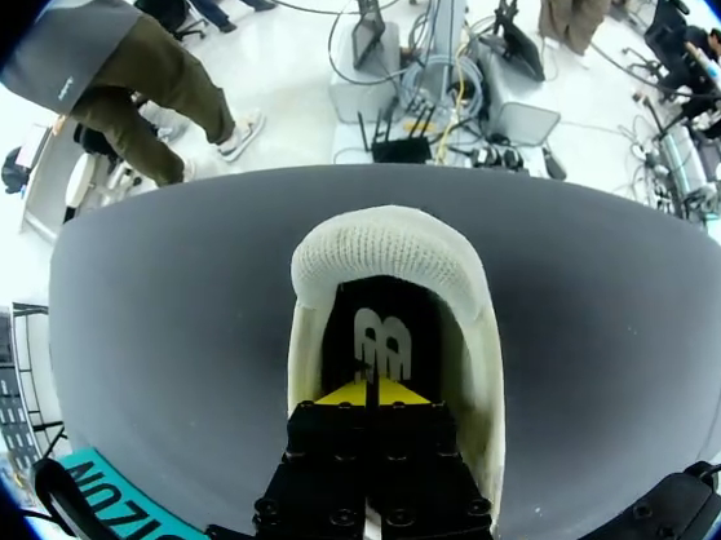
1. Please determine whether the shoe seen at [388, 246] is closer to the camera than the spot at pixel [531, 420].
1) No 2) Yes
2
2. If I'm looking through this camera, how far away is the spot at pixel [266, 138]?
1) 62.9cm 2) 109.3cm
2
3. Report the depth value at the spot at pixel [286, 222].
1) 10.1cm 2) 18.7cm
2
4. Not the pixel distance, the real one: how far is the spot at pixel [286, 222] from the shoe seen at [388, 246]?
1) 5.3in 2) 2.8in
1
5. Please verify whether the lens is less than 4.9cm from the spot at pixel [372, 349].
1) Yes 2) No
2
